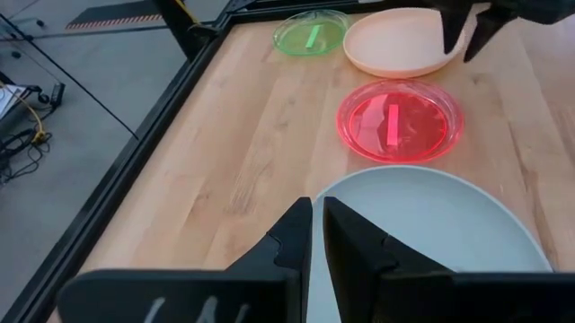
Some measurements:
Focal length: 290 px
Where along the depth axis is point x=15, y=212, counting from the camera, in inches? 65 inches
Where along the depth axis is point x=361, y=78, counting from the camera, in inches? 18 inches
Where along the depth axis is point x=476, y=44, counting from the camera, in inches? 14 inches
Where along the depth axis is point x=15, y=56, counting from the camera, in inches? 120 inches
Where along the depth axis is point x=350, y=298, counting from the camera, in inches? 3 inches
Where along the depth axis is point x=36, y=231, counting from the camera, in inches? 61 inches
